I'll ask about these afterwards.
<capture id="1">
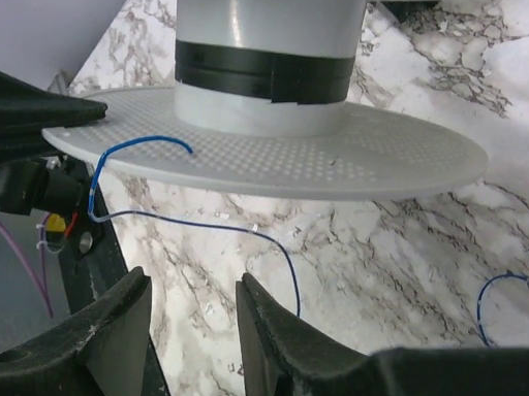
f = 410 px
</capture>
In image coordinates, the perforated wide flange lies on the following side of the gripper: right.
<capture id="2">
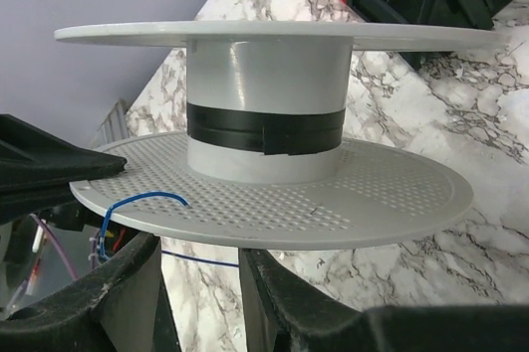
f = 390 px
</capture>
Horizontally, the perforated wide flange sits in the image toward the right.
